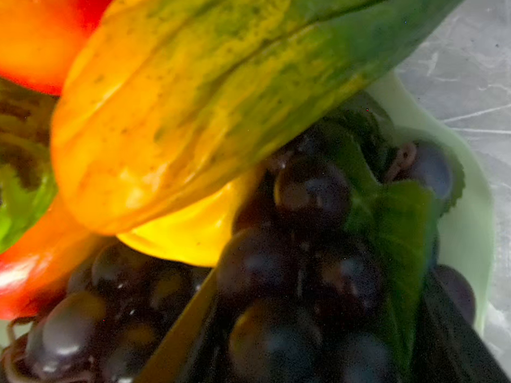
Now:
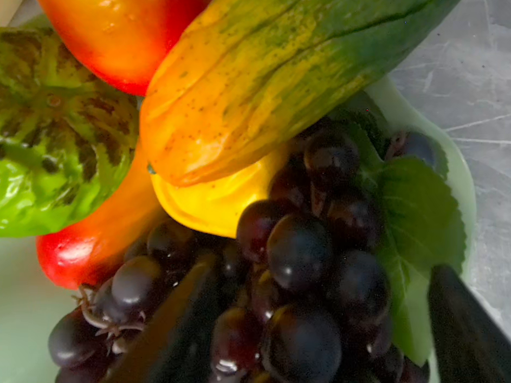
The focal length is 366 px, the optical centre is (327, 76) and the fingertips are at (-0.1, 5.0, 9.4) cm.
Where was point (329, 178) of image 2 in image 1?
[310, 222]
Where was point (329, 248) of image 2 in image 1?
[318, 343]
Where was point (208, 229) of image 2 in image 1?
[167, 256]
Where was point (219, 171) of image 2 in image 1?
[159, 213]
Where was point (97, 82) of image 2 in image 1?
[0, 80]
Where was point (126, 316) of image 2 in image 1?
[63, 369]
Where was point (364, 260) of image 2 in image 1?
[367, 350]
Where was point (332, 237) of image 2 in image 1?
[319, 323]
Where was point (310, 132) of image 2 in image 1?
[289, 148]
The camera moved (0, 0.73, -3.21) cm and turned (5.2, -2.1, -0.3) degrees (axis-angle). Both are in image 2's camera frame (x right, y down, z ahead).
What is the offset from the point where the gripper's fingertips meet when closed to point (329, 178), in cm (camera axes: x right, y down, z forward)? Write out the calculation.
Same point in image 1: (310, 222)
Lens distortion: small
With the camera's turn undone = (310, 222) rotated by (-5.2, 2.1, 0.3) degrees = (322, 262)
Shift in y = 262 - 178 = 84 px
Pixels from centre = 262 - 76 = 186 px
Depth = (focal length · move down - pixels from centre · move ahead) / shift = (366 · 0.73 - 186 · (-3.21)) / 84 = (267.18 - (-597.06)) / 84 = 864.24 / 84 = 10.3 cm
Right of the camera ≈ 0.1 cm
Down from the camera ≈ 2.7 cm
From the fingertips = (right, down, depth) - fingertips = (0.1, 2.7, 10.3) - (-0.1, 5.0, 9.4) = (0.2, -2.3, 0.9) cm
Between the fingers? no
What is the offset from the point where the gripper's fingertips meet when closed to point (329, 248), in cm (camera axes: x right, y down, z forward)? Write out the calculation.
Same point in image 1: (318, 343)
Lens distortion: small
With the camera's turn undone = (318, 343) rotated by (-5.2, 2.1, 0.3) degrees = (330, 398)
Shift in y = 398 - 248 = 150 px
Pixels from centre = 398 - 76 = 322 px
Depth = (focal length · move down - pixels from centre · move ahead) / shift = (366 · 0.73 - 322 · (-3.21)) / 150 = (267.18 - (-1033.62)) / 150 = 1300.8 / 150 = 8.7 cm
Right of the camera ≈ 0.0 cm
Down from the camera ≈ 3.8 cm
From the fingertips = (right, down, depth) - fingertips = (0.0, 3.8, 8.7) - (-0.1, 5.0, 9.4) = (0.1, -1.2, -0.7) cm
Between the fingers? maybe
